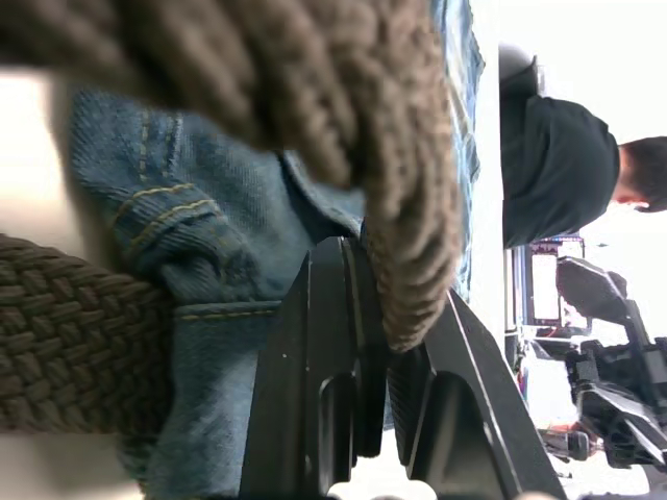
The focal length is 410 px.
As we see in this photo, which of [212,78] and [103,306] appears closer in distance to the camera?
[212,78]

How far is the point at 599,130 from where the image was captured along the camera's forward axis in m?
0.916

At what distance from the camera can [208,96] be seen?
4.6 cm

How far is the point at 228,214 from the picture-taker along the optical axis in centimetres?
11.2

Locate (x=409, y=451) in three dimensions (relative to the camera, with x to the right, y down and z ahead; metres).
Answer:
(0.013, 0.034, 0.066)

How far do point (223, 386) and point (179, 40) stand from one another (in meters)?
0.072

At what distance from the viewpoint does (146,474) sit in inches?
3.66

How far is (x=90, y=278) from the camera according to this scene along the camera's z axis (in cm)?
8.9

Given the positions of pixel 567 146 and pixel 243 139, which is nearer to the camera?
pixel 243 139

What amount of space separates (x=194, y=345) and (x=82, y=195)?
0.043 metres

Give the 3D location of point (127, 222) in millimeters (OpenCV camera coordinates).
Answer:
(-46, -6, 92)

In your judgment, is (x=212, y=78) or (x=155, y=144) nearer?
(x=212, y=78)

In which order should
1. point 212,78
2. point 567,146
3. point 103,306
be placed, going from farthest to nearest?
1. point 567,146
2. point 103,306
3. point 212,78

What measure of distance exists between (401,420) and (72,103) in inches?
3.82

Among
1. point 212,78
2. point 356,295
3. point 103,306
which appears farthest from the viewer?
point 103,306

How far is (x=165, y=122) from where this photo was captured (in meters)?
0.096

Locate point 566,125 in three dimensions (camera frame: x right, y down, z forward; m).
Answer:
(0.529, -0.271, 0.900)

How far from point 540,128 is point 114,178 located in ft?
3.237

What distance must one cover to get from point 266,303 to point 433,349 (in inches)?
2.01

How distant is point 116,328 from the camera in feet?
0.296

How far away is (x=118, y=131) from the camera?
92 mm

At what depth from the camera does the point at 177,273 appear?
0.095 m
